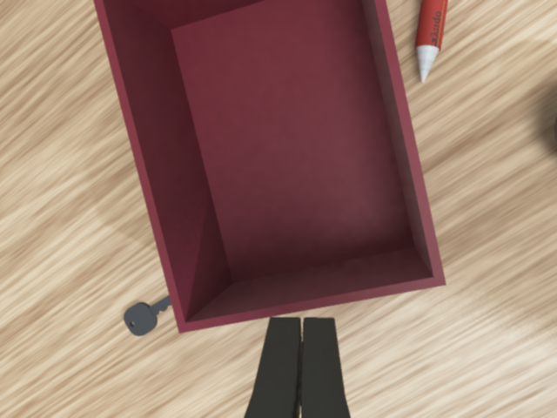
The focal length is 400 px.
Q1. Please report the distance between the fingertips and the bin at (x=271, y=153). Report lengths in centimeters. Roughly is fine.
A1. 17 cm.

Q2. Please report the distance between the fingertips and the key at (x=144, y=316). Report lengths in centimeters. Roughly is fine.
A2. 22 cm.

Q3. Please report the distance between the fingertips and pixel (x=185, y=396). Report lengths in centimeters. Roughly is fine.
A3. 23 cm.

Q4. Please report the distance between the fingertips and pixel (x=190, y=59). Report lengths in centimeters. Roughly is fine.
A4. 22 cm.

